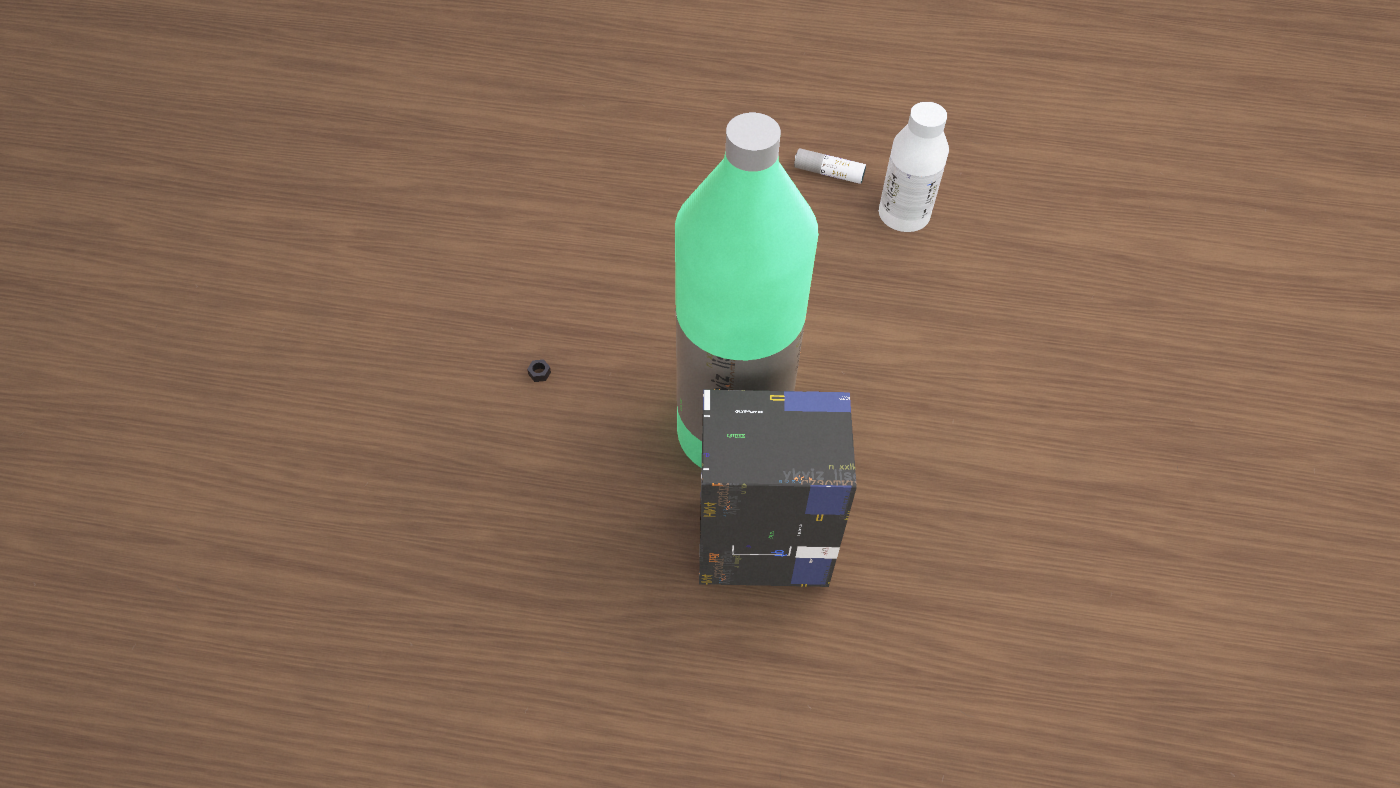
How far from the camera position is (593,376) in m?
0.870

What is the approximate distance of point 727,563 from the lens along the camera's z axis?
2.421 feet

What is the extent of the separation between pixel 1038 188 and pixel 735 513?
511 millimetres

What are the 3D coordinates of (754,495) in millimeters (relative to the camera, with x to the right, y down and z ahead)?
(34, 63, 655)

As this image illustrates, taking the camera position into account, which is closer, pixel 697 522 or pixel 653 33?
pixel 697 522

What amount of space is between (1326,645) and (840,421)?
0.397 m

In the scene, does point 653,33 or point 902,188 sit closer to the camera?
point 902,188

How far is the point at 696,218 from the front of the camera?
0.626 metres

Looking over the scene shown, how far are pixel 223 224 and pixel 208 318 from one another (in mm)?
108

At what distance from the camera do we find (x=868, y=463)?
82.7 cm

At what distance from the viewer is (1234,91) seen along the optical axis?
107.3 centimetres

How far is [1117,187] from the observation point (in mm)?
996

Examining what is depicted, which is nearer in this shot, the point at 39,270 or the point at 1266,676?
the point at 1266,676

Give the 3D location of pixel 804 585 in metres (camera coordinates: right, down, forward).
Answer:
(0.076, 0.139, 0.767)

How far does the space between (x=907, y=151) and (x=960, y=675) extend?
16.92 inches

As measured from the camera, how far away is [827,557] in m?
0.727

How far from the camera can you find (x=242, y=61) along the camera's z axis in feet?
3.545
